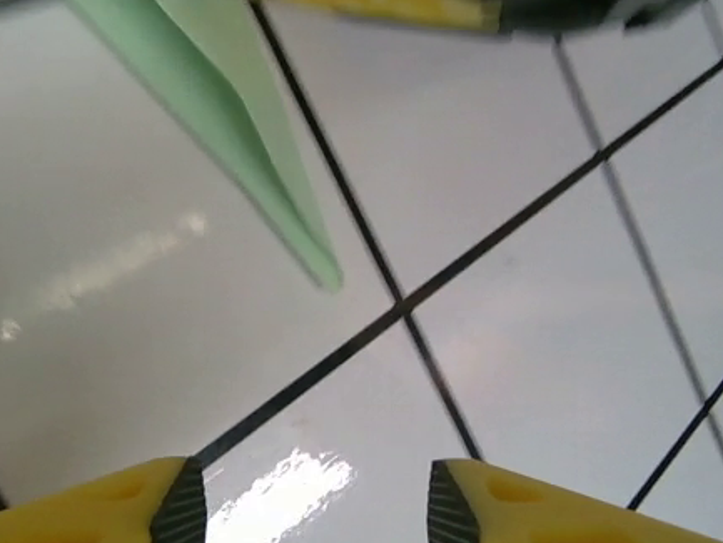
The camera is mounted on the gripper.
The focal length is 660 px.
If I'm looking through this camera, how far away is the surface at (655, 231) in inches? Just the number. 9.5
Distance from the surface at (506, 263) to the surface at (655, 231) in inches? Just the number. 3.0
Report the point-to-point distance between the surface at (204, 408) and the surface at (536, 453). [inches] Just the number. 4.1
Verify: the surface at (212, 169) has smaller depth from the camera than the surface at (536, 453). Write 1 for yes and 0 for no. 1
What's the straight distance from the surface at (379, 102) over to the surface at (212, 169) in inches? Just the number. 2.1
